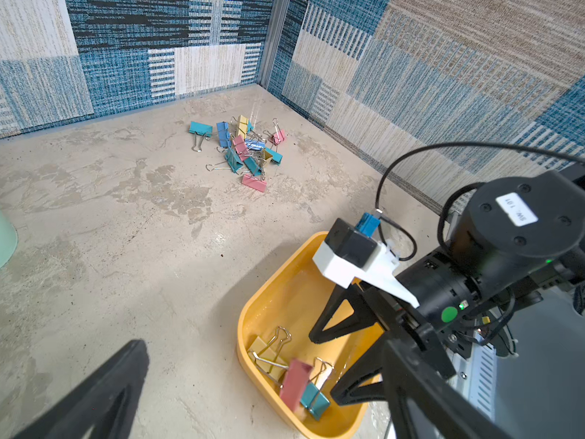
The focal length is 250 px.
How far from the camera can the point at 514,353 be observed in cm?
46.7

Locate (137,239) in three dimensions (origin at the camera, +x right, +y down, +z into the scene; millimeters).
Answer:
(-239, 28, 355)

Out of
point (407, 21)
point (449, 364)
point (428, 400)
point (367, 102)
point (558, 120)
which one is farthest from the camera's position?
point (367, 102)

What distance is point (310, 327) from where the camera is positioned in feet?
1.220

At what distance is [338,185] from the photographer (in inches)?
24.55

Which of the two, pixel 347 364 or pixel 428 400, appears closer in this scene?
pixel 428 400

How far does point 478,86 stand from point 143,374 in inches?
29.25

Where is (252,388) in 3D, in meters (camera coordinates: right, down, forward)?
(-0.051, 0.193, 0.302)

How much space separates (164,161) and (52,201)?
0.621 feet

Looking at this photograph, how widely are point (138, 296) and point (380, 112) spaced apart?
2.316ft

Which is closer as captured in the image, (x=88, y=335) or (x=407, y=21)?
(x=88, y=335)

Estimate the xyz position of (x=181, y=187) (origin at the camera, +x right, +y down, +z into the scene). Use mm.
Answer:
(-211, -58, 443)

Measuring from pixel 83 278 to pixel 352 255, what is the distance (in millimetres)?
338

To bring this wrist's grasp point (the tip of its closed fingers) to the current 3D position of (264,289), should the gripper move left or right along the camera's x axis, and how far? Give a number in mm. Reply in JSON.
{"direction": "left", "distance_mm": 26}

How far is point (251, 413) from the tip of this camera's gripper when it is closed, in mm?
254

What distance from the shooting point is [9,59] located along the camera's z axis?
0.329 metres

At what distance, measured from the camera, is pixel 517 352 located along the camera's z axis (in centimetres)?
48.7

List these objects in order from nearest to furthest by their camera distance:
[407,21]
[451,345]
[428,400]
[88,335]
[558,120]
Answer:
[428,400]
[88,335]
[451,345]
[558,120]
[407,21]

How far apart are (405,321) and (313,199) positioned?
36.1 centimetres

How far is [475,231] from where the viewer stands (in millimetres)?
202

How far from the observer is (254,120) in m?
0.675

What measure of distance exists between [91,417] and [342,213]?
530 millimetres

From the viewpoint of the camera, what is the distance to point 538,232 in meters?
0.187

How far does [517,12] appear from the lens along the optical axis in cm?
49.8

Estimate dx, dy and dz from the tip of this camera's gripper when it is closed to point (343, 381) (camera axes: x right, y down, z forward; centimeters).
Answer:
(5.5, 8.9, 13.6)

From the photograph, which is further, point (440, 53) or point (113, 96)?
point (440, 53)

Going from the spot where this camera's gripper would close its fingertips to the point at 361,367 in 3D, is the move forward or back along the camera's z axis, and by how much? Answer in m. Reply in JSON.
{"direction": "forward", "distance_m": 0.127}
